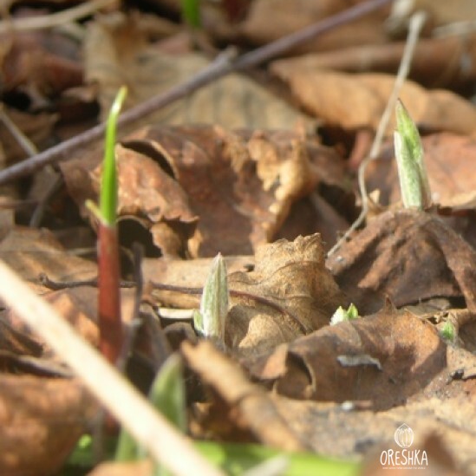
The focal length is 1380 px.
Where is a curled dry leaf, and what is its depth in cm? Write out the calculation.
Location: (215, 185)
Opposite edges: (67, 183), (340, 183)
Span in the image = 340 - 67 = 273 px
Real span ≈ 7.8 cm
Depth = focal length * real span / span in the image = 1380 * 7.8 / 273 = 39.4 cm
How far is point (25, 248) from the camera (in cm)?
36.3
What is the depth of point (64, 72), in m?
0.462
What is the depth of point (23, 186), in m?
0.404
